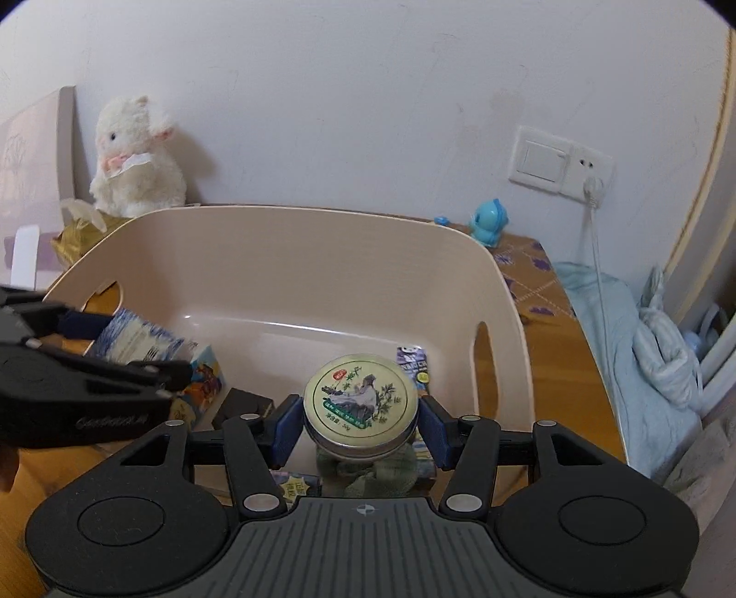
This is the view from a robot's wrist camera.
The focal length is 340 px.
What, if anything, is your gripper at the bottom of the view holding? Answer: It is holding a round tin with a picture of a figure and plants on its lid.
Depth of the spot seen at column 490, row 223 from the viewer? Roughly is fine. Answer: 0.44 metres.
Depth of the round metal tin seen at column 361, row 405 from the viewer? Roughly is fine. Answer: 0.14 metres.
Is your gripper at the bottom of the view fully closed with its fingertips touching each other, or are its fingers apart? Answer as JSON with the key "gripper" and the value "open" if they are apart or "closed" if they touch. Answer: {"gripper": "open"}
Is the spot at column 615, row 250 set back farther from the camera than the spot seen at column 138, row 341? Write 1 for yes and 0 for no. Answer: 1
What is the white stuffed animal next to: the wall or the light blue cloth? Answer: The white stuffed animal is next to the wall.
